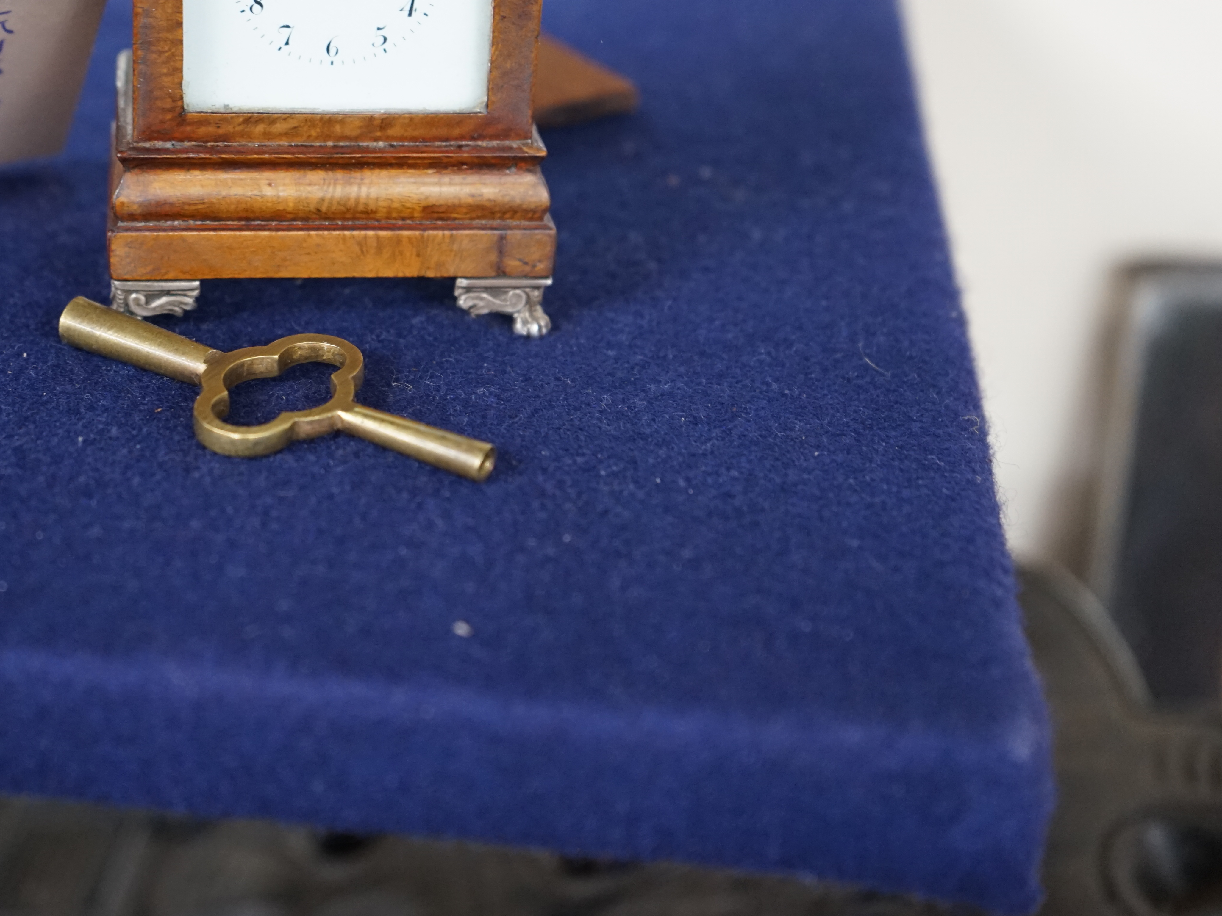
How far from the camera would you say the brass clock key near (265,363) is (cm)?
27.6 cm
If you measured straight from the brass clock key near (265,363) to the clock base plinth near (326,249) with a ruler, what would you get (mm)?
16 mm
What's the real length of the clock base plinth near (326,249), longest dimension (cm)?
5.2 cm
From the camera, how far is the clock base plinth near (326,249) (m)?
0.282 m
